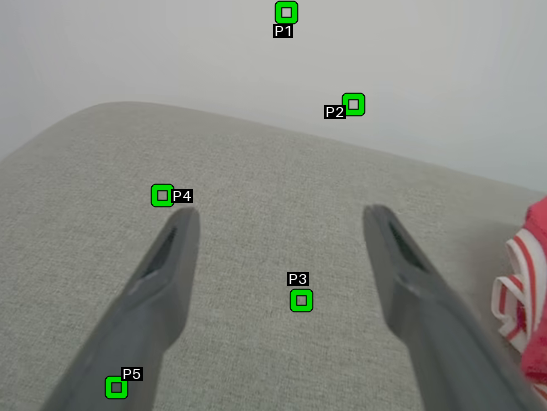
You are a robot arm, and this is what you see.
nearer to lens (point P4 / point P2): point P4
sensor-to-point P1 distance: 549 mm
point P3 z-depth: 274 mm
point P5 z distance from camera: 67 mm
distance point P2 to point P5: 599 mm
